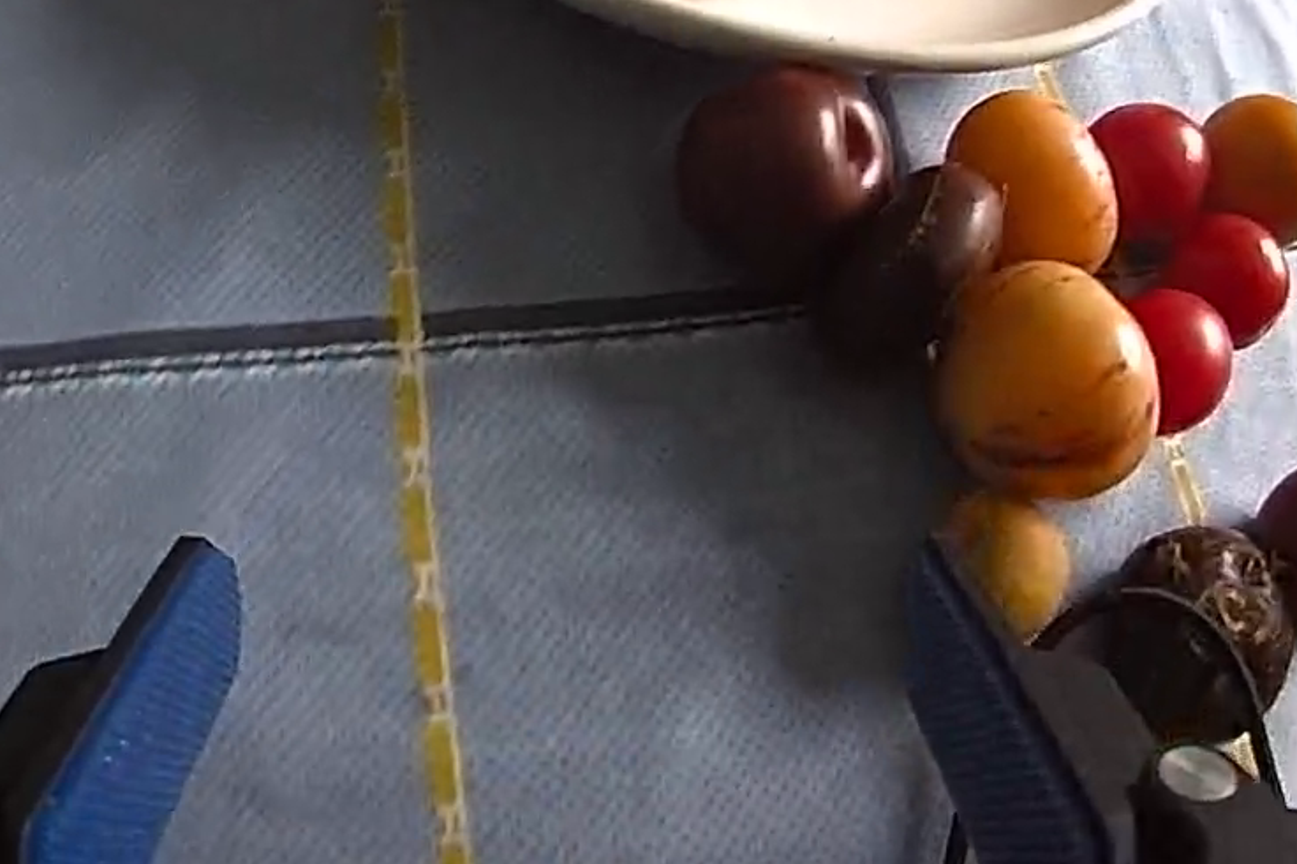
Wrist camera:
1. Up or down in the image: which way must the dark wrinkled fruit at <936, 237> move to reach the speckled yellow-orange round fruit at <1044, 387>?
Down.
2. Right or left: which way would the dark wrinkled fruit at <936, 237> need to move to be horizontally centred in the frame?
Left.
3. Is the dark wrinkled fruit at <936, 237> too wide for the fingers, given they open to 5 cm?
No.
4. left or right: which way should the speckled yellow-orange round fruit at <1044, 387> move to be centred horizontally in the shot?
Left.
